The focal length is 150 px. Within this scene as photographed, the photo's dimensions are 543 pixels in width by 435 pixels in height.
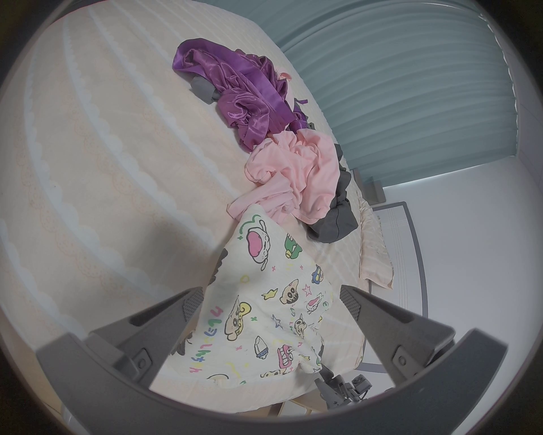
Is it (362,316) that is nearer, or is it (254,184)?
(362,316)

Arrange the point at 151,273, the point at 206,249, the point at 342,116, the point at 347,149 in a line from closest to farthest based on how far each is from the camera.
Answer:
1. the point at 151,273
2. the point at 206,249
3. the point at 342,116
4. the point at 347,149

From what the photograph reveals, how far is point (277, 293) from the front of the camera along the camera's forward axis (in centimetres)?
17.9

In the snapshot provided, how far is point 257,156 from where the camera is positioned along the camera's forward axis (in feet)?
0.724

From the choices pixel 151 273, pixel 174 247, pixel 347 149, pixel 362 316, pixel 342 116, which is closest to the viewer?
pixel 362 316

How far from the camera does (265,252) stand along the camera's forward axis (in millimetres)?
181

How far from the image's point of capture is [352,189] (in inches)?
40.14

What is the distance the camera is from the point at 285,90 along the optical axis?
0.263 m

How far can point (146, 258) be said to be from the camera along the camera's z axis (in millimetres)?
109

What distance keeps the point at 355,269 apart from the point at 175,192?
2.665 ft

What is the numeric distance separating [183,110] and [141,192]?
134mm

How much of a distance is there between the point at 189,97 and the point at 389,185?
6.599ft

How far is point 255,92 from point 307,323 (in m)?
0.417

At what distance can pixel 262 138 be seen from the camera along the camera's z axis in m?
0.224

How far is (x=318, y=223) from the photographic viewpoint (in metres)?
0.297

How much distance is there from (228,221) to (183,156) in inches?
4.02

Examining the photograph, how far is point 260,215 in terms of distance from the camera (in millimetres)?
189

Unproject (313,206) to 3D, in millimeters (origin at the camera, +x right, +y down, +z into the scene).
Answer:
(83, -22, 279)

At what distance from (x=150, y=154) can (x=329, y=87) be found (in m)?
1.461

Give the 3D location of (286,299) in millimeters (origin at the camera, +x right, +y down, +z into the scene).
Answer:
(22, 118, 196)

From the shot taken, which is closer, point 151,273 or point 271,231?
point 151,273

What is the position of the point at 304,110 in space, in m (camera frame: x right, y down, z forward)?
(0.146, -0.473, 0.553)

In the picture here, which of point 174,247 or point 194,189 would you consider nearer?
point 174,247
